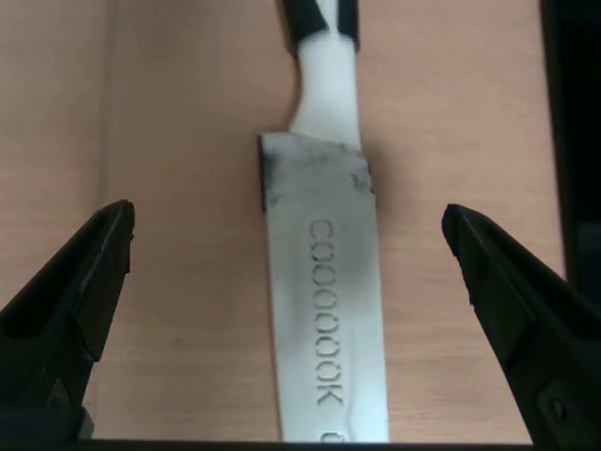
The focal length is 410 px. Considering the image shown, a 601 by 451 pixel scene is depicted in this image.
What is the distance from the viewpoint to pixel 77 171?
17.3cm

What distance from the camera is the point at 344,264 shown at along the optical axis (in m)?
0.173

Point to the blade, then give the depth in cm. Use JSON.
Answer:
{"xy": [319, 251], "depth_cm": 17.2}

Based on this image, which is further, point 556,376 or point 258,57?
point 258,57

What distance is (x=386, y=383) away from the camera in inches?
6.95

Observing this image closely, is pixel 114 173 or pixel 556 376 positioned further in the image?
pixel 114 173

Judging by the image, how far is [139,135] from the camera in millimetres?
180

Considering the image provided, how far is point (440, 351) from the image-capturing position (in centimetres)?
18.3

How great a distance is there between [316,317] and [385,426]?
0.169 ft

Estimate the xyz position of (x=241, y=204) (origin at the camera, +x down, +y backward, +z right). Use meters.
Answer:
(-0.009, -0.182, -0.027)

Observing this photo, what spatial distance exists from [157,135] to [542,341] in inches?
6.38

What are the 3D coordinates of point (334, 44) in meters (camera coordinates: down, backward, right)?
(-0.080, -0.182, 0.015)

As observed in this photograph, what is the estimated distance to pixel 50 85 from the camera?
17.8 cm

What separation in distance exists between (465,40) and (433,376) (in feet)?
0.543

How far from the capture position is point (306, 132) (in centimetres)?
17.6

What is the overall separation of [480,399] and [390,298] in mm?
57

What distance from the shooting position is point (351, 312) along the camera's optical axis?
0.557ft
